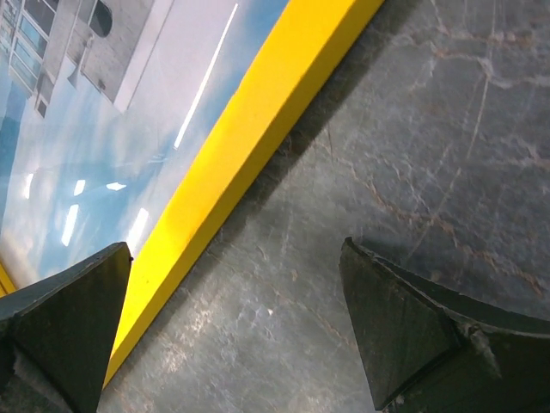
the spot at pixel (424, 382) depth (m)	0.086
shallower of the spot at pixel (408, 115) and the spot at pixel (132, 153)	spot at pixel (408, 115)
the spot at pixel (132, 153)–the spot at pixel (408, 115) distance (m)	0.144
